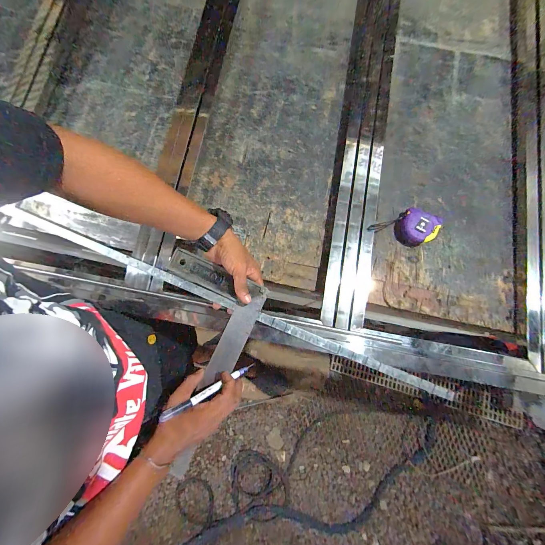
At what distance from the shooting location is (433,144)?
61.4cm

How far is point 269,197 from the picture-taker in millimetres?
578

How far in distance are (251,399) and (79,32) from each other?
53.84 inches

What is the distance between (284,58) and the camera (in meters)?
0.668

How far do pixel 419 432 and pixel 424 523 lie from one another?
0.335m

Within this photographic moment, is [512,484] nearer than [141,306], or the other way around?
[141,306]

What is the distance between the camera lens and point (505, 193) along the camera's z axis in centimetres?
58.4

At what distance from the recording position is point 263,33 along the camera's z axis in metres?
0.676

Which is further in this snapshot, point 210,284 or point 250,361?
point 250,361

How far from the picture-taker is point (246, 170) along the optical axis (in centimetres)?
59.4

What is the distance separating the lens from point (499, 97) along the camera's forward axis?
644mm

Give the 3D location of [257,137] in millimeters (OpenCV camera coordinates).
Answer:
(-35, -316, 613)

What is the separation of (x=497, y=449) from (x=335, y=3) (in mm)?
1779

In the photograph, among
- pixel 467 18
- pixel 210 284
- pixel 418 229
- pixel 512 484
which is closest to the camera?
pixel 210 284

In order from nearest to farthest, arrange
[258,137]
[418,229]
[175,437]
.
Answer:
[175,437]
[418,229]
[258,137]

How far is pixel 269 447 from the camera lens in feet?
3.864

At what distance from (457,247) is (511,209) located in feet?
0.527

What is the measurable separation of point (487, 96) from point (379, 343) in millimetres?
672

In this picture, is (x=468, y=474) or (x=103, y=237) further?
(x=468, y=474)

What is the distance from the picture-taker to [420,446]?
1.194 metres

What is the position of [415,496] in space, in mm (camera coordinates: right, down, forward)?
(614, 965, 1131)

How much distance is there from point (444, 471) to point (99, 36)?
1.979 metres

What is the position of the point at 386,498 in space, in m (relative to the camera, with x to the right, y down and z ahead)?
(0.489, 0.969, 1.125)
